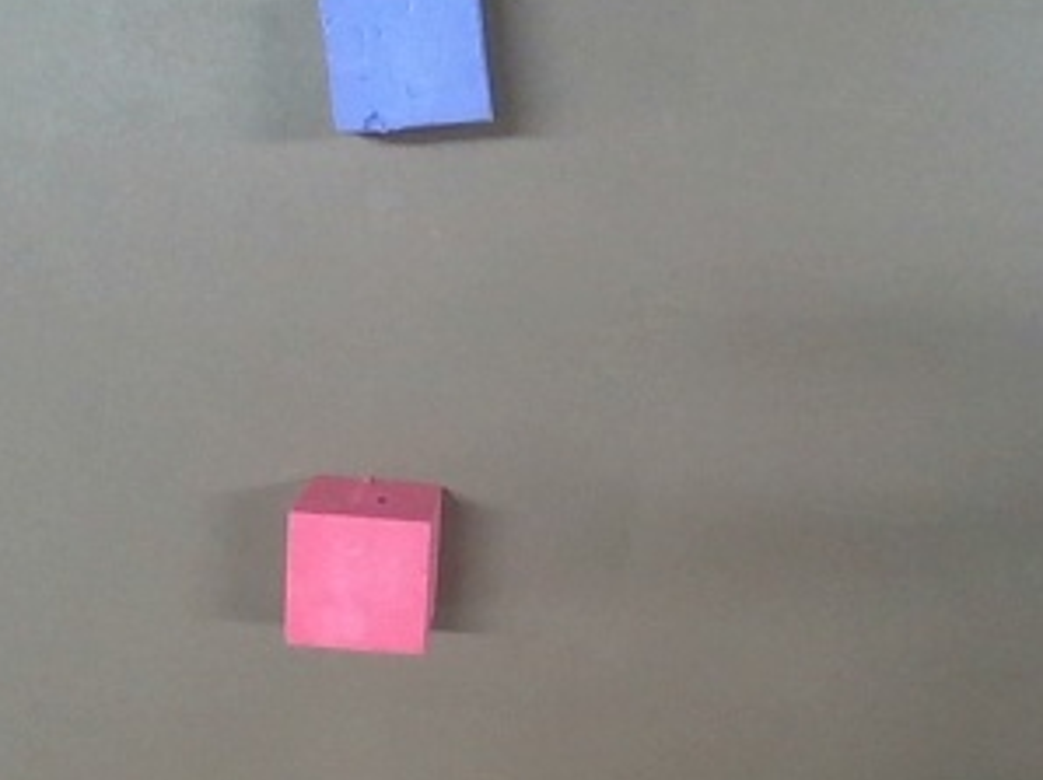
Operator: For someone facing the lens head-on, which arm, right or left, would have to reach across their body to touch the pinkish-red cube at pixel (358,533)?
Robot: Left.
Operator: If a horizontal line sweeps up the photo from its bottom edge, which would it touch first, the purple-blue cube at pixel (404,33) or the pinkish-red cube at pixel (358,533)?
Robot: The pinkish-red cube.
